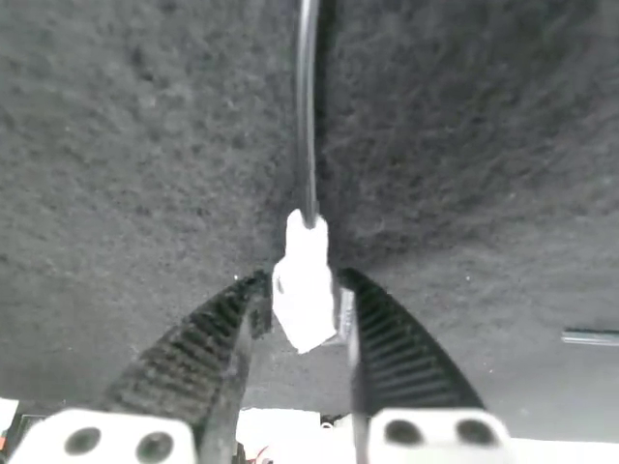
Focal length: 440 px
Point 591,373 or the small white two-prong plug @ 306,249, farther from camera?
Point 591,373
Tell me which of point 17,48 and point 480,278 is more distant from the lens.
Point 480,278
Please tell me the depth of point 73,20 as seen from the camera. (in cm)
Around 6.9 cm
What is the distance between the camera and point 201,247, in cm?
Around 12.1 cm
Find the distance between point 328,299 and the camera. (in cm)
Around 11.5 cm
